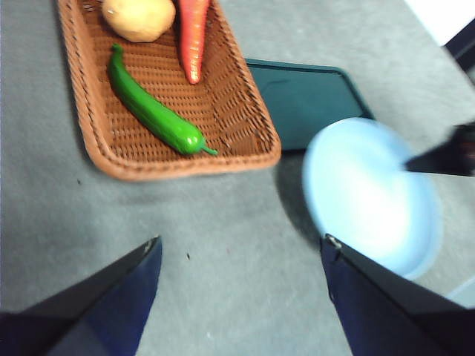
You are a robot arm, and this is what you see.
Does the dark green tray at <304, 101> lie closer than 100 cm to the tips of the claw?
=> Yes
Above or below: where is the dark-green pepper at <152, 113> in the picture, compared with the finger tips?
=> Above
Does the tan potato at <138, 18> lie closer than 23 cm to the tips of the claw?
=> No
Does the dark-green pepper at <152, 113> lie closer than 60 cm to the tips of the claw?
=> Yes
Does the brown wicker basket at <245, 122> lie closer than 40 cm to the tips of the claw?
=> Yes
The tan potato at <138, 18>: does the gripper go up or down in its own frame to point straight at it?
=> Up
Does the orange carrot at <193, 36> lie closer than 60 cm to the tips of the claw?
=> Yes
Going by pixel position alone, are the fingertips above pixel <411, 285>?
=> Yes
